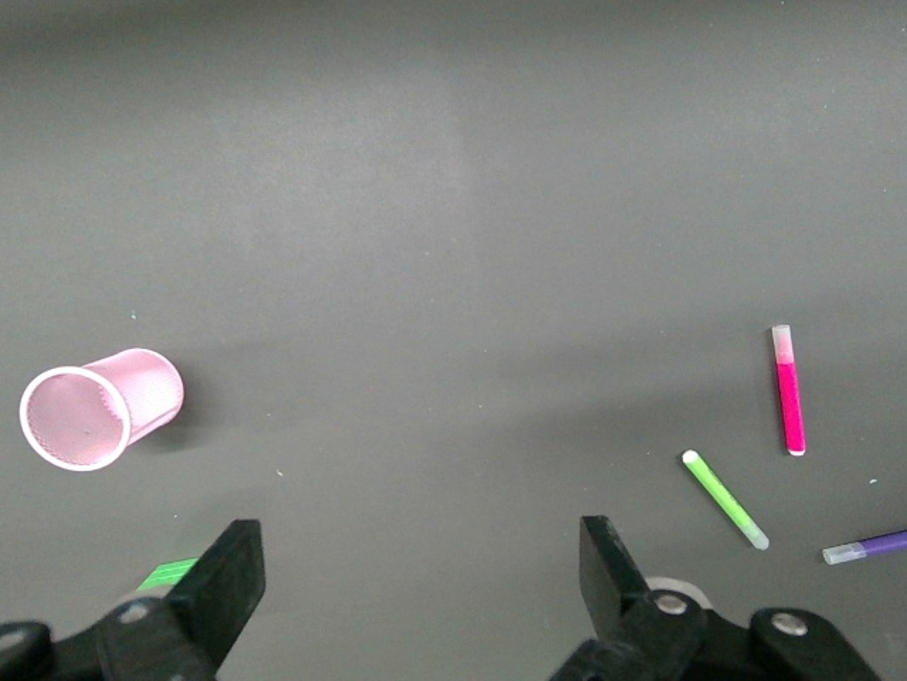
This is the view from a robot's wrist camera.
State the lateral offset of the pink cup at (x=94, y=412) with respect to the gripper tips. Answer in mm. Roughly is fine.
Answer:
left: 308mm
